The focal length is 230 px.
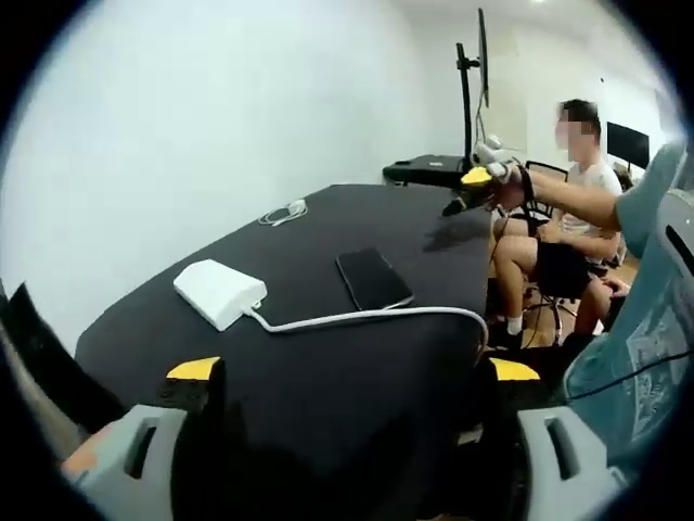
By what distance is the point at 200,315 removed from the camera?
1.021ft

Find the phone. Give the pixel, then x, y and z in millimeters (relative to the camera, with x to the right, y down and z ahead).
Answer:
(373, 278), at (35, 25, 357)

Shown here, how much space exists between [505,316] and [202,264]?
124.4 cm

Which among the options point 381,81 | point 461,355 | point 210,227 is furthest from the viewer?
point 381,81

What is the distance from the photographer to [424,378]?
0.197 meters

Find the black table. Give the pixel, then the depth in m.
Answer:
(324, 359), 0.233 m

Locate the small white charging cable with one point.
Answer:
(284, 212)

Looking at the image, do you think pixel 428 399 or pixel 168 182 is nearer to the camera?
pixel 428 399

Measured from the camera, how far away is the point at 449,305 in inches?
11.18

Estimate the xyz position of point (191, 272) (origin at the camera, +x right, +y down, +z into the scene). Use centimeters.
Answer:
(-30.8, 2.0, 36.6)

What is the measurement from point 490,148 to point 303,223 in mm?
507

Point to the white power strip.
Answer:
(220, 292)

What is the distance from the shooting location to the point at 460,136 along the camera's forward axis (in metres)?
1.892

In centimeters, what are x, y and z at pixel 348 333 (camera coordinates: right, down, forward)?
(-0.3, 8.4, 26.4)

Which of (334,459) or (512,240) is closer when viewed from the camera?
(334,459)

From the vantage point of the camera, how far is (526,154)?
5.394 feet

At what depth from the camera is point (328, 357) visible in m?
0.235

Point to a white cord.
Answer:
(378, 315)

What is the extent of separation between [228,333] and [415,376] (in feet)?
0.804

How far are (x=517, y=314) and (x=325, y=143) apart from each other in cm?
122.2

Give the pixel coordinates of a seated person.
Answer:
(564,217)

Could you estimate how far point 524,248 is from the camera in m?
0.787

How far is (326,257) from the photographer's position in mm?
435
